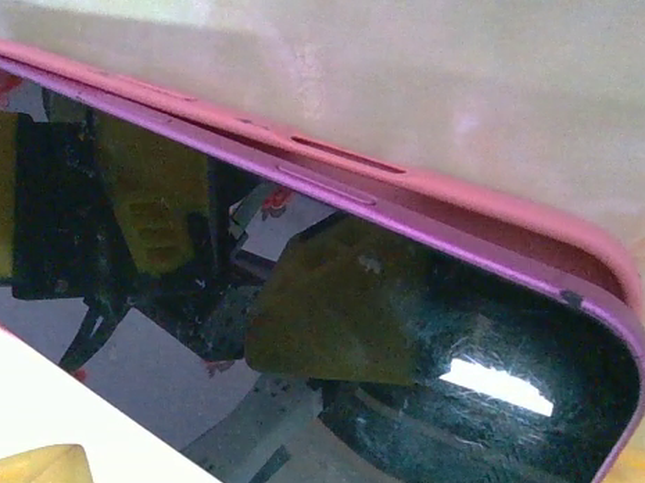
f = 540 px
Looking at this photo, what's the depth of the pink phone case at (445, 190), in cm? 9.1
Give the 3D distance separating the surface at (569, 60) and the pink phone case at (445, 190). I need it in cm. 2.7
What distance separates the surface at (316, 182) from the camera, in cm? 8.5
